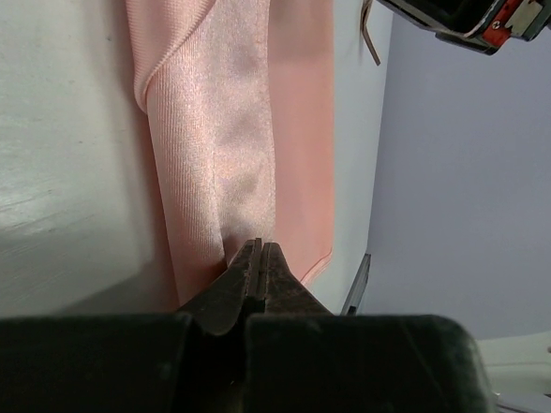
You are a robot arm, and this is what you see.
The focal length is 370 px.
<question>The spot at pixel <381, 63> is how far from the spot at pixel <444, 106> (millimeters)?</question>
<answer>Around 176 mm, point to point.</answer>
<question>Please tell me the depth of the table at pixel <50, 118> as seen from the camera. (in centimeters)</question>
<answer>Its depth is about 7.4 cm.</answer>
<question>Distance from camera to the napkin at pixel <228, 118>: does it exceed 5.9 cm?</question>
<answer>yes</answer>
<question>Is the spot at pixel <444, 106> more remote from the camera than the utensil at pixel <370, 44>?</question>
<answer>yes</answer>
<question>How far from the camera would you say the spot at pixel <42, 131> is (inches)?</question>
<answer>The depth is 2.9 in.</answer>
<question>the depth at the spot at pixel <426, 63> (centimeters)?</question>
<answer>67.1 cm.</answer>
